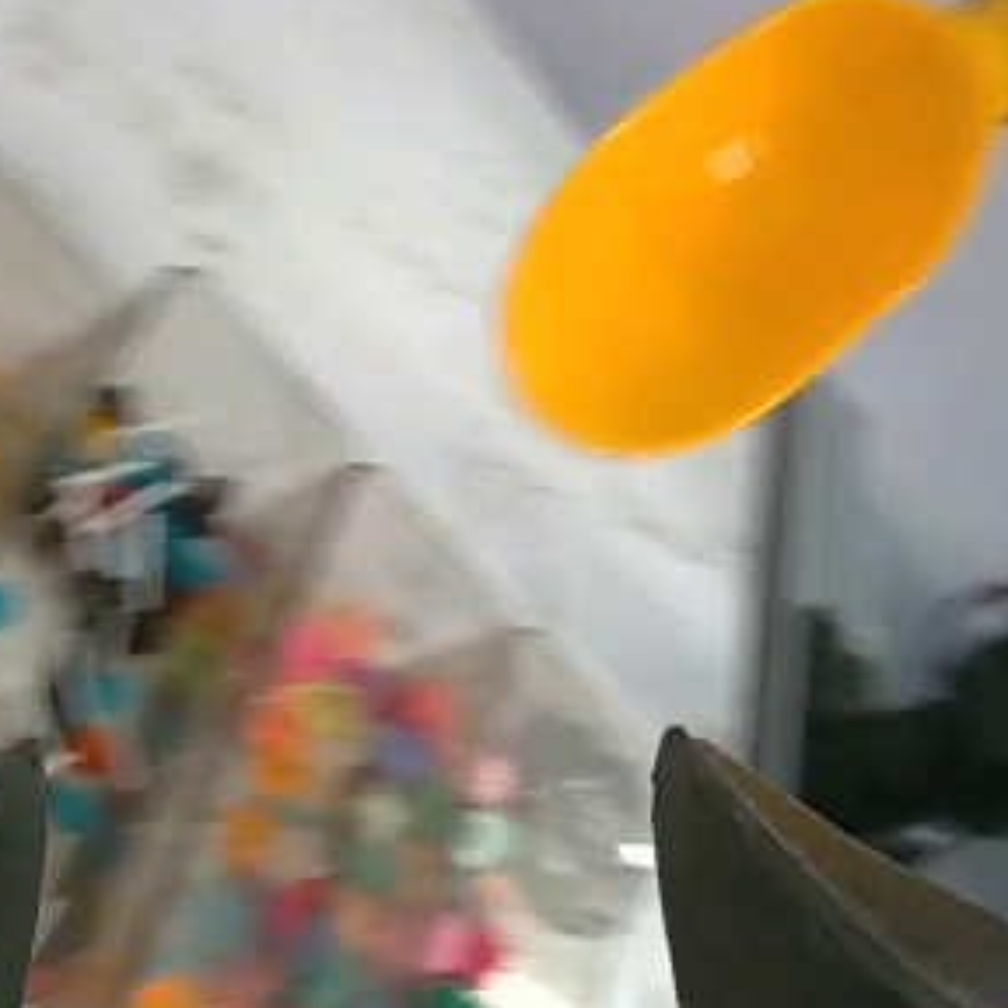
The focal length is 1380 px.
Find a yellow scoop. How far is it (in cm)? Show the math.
Pixel: (785, 187)
Opposite edges: (733, 40), (929, 264)
Size in pixels = sqrt((929 - 733)^2 + (264 - 40)^2) = 298 px
Real size ≈ 5.1 cm
Distance from the camera = focal length * real size / size in pixels = 1380 * 5.1 / 298 = 23.6 cm
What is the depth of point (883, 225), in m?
0.234
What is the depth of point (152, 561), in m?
0.397
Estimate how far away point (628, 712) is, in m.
0.590
